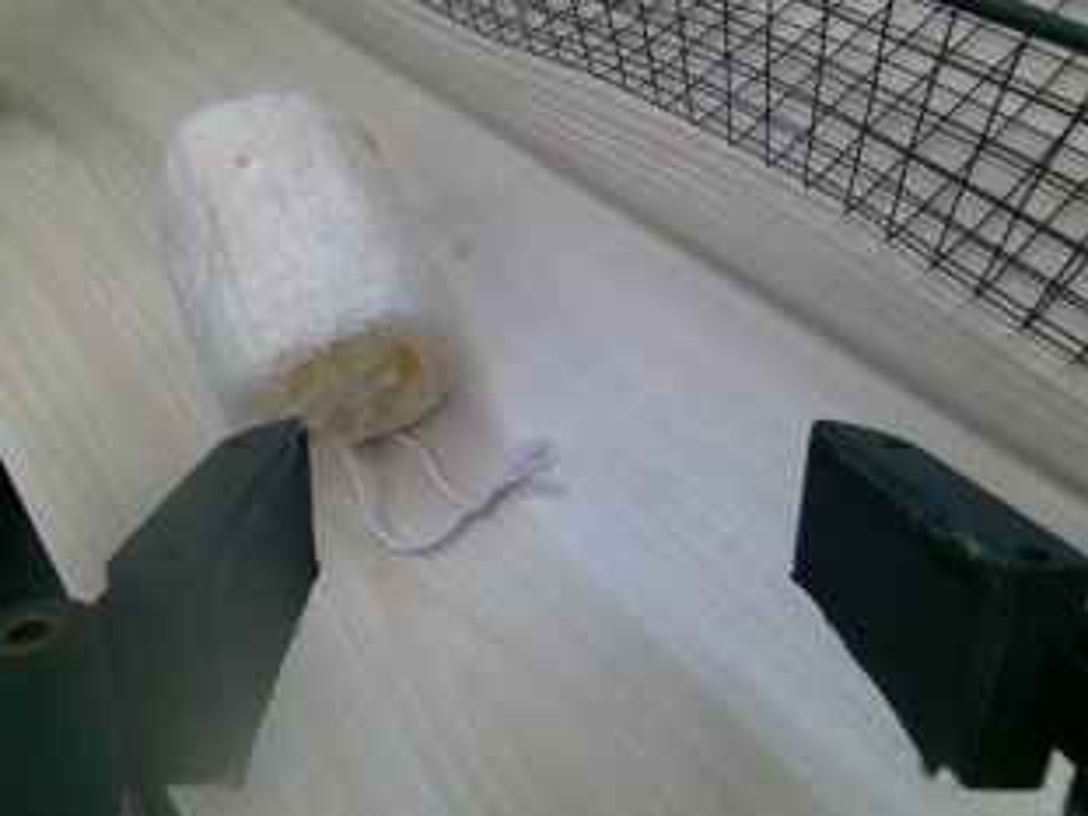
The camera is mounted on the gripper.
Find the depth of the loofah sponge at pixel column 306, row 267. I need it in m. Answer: Roughly 0.167m.
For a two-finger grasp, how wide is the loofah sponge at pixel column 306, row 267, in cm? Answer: My estimate is 5.6cm.
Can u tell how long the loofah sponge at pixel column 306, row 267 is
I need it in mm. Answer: Maybe 91mm.
